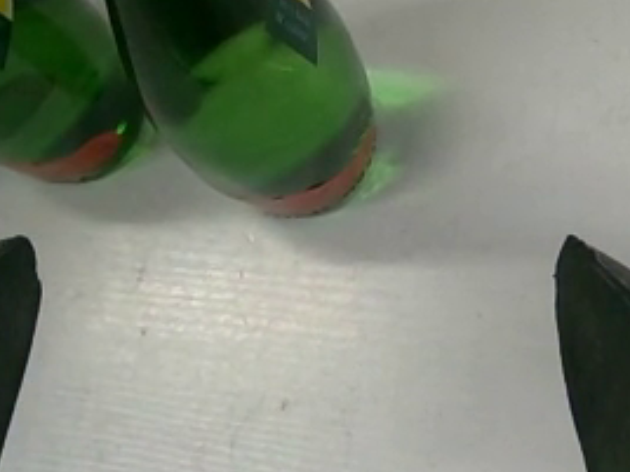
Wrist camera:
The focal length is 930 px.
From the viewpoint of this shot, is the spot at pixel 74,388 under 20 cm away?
Nope.

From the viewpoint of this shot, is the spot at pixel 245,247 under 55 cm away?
Yep.

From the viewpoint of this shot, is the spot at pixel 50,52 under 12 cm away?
Nope.

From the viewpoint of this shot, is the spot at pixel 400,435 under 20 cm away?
Nope.

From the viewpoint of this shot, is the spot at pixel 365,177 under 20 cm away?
Nope.

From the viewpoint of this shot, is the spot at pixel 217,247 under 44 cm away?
Yep.

